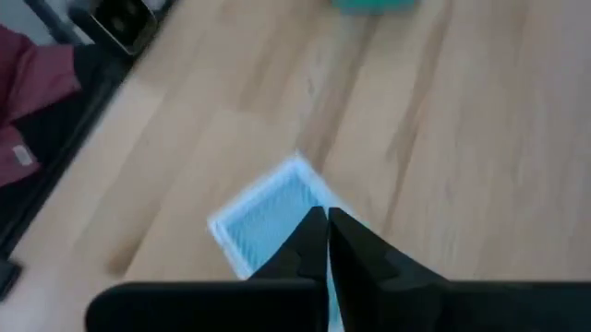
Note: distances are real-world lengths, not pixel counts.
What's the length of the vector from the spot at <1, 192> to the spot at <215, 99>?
7.0 inches
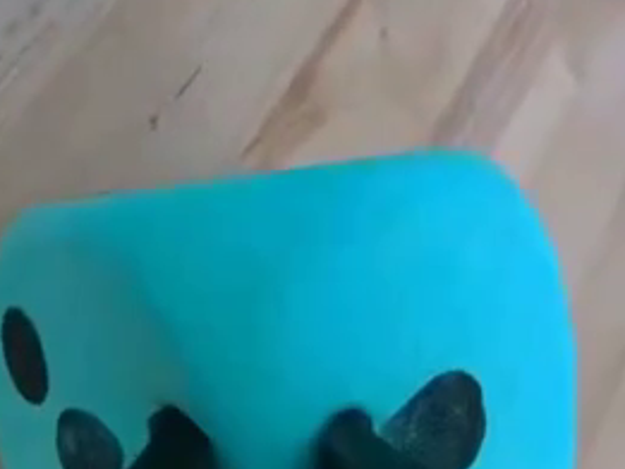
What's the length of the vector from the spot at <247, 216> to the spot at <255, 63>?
2.9 inches
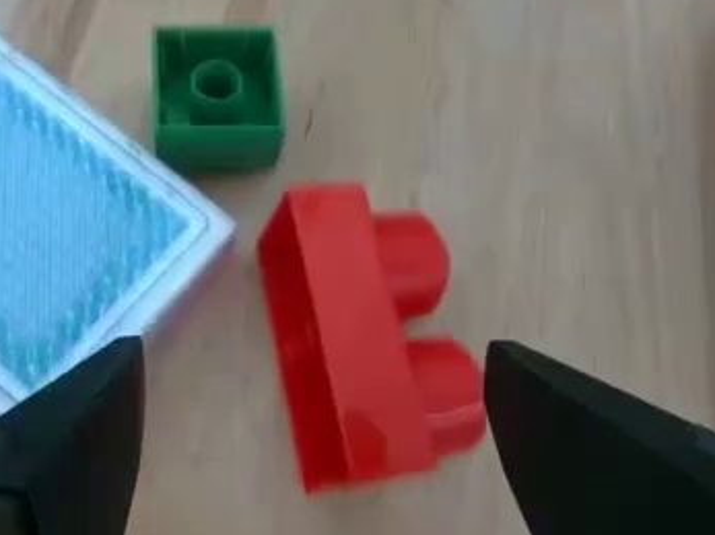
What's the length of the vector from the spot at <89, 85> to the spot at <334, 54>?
2.9 inches
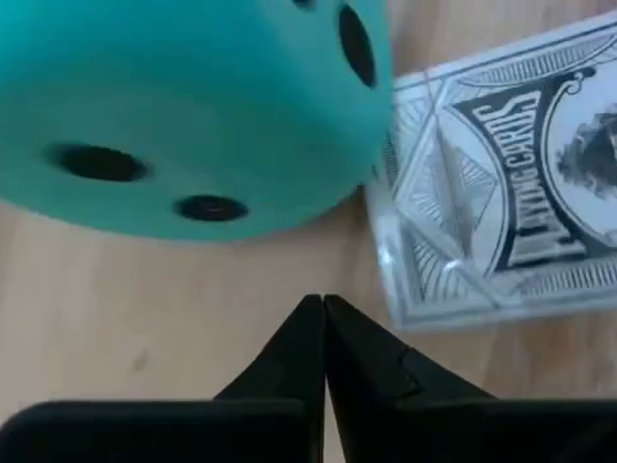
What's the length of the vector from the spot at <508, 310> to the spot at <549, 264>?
0.6 inches
